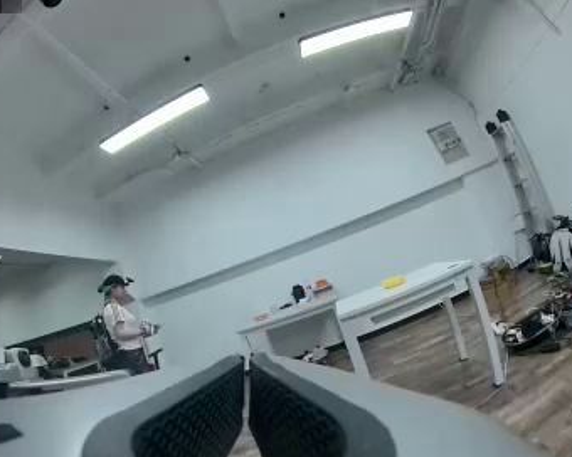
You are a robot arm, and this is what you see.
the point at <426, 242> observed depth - 3.17 m
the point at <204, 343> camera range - 3.26 m
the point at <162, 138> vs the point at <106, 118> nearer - The point at <106, 118>
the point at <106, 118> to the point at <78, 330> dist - 3.67 m
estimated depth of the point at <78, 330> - 3.42 m
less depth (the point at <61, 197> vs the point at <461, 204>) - The point at <61, 197>
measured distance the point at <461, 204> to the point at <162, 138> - 4.13 m
